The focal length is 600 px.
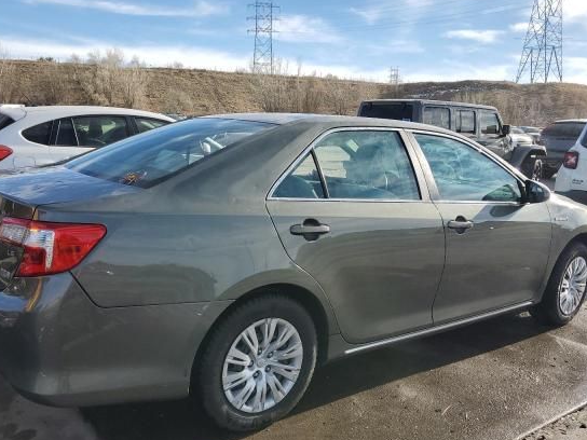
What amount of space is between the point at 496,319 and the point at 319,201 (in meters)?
2.74

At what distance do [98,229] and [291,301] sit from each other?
105 cm

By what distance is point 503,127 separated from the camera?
1270 cm

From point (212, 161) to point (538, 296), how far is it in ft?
9.78

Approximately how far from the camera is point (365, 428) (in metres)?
3.24

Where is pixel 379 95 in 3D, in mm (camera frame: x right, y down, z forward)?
(11184, -16262, 78251)

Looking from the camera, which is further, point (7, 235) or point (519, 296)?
point (519, 296)

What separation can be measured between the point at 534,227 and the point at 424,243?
1252 millimetres

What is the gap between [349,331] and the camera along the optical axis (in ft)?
11.0

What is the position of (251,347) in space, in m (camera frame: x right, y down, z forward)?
(-0.21, 0.64, 2.97)

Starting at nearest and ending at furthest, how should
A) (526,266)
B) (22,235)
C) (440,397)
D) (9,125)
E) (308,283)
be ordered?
(22,235), (308,283), (440,397), (526,266), (9,125)

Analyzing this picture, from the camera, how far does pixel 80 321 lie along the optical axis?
248 centimetres

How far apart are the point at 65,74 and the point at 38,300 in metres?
63.6

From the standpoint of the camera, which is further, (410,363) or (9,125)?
(9,125)

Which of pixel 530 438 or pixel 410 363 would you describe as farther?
pixel 410 363

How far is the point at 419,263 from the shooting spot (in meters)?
3.59

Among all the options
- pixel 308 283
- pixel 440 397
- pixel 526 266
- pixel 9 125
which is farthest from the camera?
pixel 9 125

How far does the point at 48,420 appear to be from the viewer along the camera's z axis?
3.10m

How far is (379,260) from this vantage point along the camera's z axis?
3.39m

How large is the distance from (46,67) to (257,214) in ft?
225

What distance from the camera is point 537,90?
76789mm

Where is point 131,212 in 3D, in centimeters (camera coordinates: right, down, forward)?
(-72, -3, 262)

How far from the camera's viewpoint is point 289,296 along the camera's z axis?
3.08 m
